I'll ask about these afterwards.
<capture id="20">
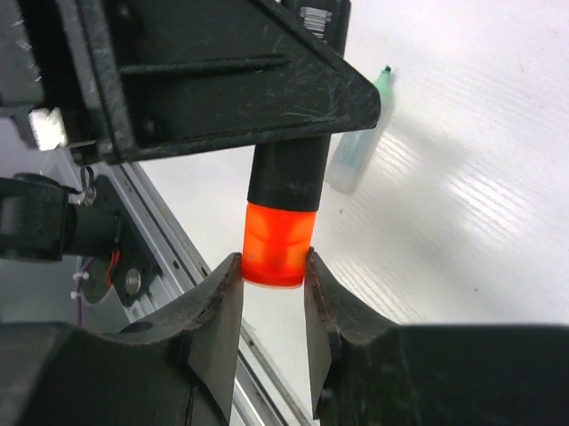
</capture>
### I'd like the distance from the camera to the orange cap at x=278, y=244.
13.3 cm

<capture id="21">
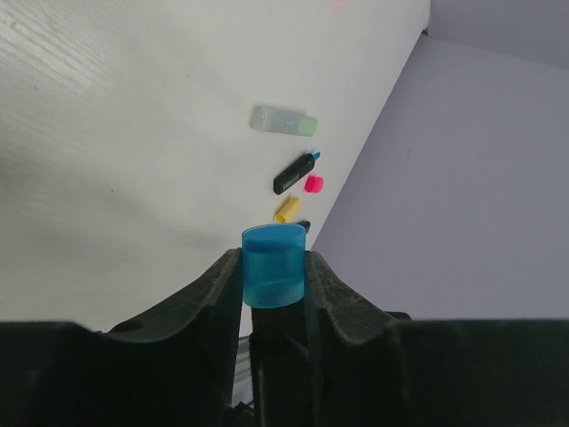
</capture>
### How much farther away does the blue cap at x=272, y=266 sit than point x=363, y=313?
5.7 cm

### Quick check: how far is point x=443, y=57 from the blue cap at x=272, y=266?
79.0 cm

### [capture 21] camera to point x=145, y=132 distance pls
25.2 cm

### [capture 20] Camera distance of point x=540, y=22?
21.8 cm

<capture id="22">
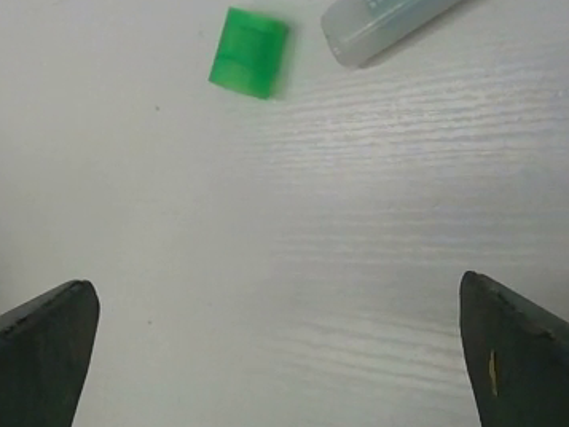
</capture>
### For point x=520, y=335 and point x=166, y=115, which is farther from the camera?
point x=166, y=115

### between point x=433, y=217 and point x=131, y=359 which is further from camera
point x=131, y=359

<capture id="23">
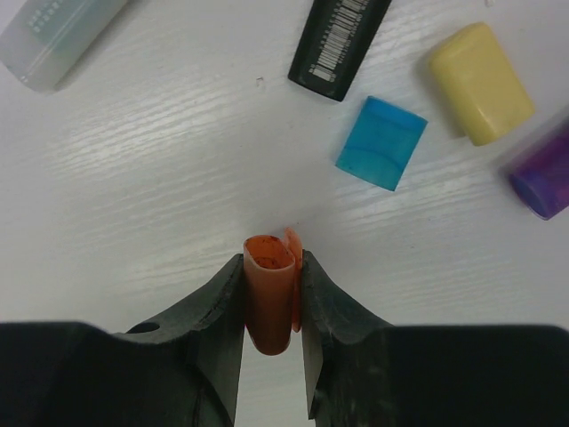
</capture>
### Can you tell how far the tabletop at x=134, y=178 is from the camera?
15.8 cm

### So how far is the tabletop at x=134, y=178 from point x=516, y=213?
17.2 cm

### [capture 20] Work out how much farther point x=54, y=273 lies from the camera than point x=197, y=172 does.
15.6 cm

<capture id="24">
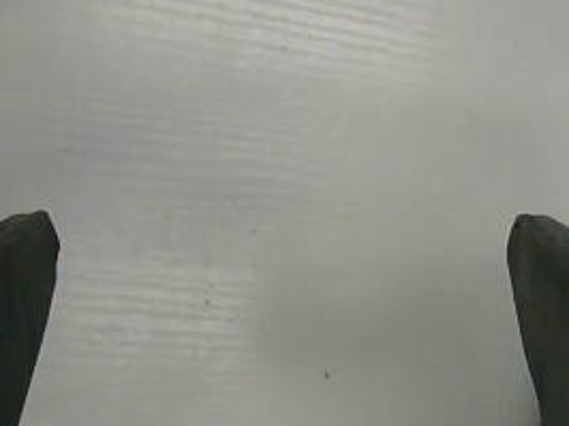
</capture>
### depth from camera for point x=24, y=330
14.1 cm

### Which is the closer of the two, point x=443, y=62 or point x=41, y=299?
point x=41, y=299

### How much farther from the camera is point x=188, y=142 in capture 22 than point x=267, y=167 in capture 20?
14.8 cm

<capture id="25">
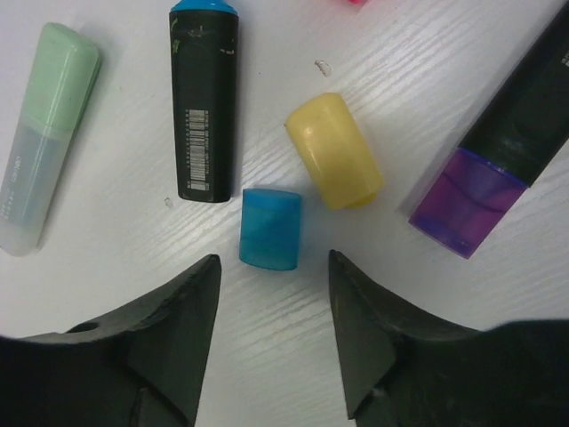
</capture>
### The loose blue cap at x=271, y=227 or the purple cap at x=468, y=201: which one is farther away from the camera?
the loose blue cap

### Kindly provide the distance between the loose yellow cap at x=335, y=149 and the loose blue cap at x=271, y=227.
3.9 cm

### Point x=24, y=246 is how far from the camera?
18.2 cm

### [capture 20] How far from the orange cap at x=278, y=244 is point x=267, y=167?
2.9 cm

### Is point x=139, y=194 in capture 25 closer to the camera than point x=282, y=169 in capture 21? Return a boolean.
true

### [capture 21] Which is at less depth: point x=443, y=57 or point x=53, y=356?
point x=53, y=356

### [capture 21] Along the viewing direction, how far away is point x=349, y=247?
73.9 cm

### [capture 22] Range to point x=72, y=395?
13.4 cm

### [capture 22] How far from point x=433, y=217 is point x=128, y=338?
16.6 cm

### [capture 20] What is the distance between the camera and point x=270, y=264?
13.5 cm

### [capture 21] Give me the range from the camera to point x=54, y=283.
24.1 cm

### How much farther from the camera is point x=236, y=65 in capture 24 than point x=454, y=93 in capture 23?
14.6 cm

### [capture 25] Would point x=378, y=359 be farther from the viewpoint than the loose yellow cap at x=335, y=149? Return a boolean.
false

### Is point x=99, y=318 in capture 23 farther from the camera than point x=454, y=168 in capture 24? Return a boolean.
false

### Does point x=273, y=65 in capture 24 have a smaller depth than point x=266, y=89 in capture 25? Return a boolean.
false

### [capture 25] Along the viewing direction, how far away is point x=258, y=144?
14.9 cm

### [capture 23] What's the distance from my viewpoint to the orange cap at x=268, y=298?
12.4 cm

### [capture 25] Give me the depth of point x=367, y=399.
7.6 cm

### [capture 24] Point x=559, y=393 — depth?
12.6 cm

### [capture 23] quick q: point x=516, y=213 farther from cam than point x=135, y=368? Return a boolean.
true

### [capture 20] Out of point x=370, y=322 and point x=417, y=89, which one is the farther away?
point x=417, y=89

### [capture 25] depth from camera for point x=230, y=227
16.0 cm

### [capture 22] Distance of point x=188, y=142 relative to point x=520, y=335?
19.5 cm

